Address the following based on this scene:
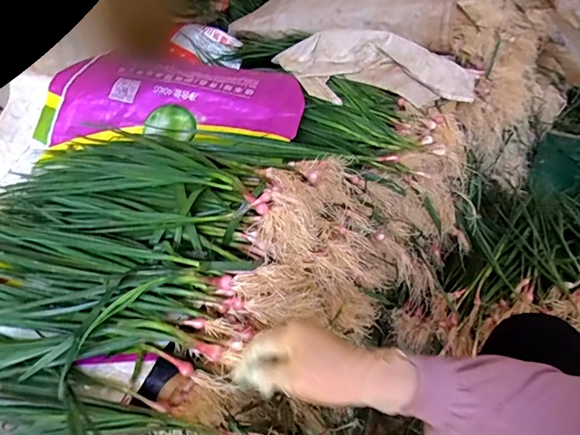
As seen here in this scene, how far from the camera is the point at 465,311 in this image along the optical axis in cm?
87.8

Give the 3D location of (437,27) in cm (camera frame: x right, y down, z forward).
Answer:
(28.2, -36.2, 80.1)

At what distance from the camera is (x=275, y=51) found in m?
1.008

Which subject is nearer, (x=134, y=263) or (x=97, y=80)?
(x=134, y=263)

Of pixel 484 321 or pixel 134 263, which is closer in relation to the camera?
pixel 134 263

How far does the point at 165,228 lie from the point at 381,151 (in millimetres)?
414

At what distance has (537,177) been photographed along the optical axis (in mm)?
1331

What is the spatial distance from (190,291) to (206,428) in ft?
0.519

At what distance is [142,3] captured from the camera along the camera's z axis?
1.031m

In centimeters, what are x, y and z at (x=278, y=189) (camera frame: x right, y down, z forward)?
(-1.6, -3.9, 58.1)

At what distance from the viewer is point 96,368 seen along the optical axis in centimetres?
47.9

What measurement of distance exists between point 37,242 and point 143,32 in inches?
27.07

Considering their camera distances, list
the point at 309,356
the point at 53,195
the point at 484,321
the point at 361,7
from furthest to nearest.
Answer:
the point at 361,7 > the point at 484,321 > the point at 53,195 > the point at 309,356

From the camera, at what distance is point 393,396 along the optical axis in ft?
1.157

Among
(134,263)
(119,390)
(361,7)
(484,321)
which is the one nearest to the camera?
(119,390)

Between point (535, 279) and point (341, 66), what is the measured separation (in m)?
0.575

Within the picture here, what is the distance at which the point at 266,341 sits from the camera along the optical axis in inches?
15.44

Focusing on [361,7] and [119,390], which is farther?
[361,7]

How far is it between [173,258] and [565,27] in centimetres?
153.1

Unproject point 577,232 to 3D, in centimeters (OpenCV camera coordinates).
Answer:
(57.9, 3.0, 84.5)

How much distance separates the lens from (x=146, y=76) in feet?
2.861

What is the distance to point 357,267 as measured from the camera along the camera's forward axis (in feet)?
2.062

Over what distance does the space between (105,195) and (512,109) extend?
2.582 ft
